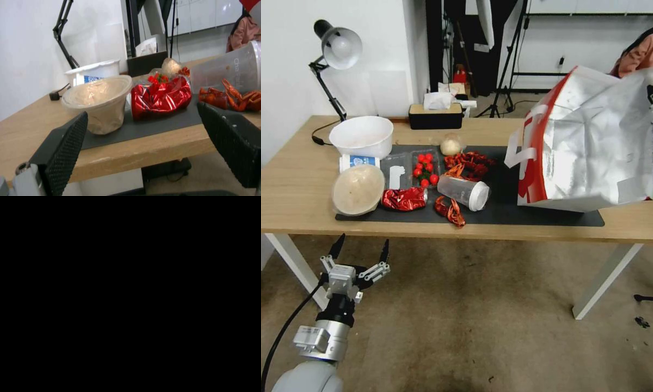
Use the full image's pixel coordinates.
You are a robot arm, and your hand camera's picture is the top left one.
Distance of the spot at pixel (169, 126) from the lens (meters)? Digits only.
0.243
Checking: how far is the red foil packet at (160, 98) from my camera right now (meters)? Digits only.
0.279
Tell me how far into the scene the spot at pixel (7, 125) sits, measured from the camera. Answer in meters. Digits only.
0.425
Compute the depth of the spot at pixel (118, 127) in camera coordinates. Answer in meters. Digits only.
0.266
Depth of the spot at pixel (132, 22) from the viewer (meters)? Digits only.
0.897
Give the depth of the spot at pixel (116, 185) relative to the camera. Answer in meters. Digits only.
1.003
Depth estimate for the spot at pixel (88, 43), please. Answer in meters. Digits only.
0.773
